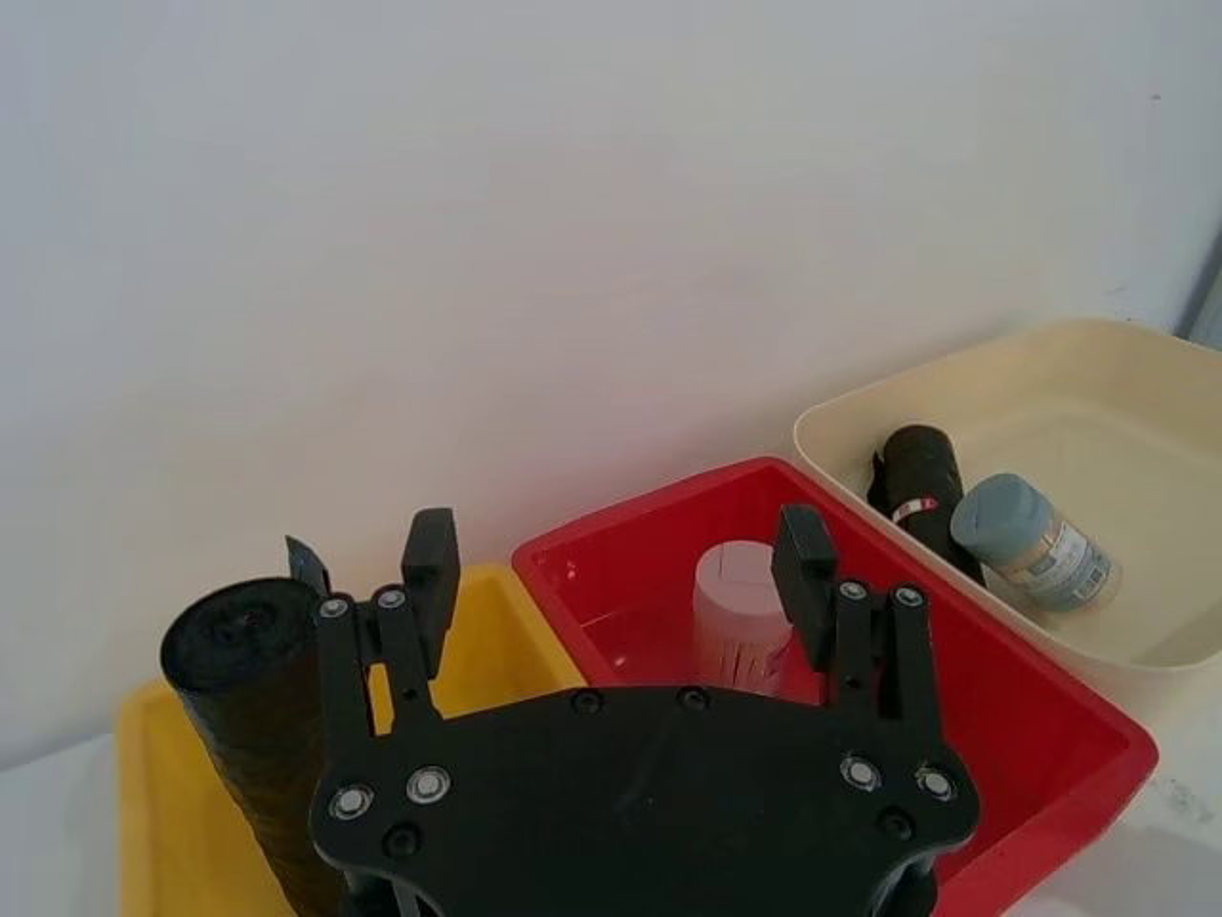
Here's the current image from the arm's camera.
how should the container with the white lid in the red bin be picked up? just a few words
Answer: grip its sides gently, keep it upright
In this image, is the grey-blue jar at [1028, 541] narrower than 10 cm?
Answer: yes
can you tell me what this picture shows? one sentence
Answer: a black gripper is over yellow, red and cream bins by a pale wall, with black rolls and small lidded containers in them.
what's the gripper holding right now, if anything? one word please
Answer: nothing
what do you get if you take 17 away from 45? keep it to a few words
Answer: it's 28
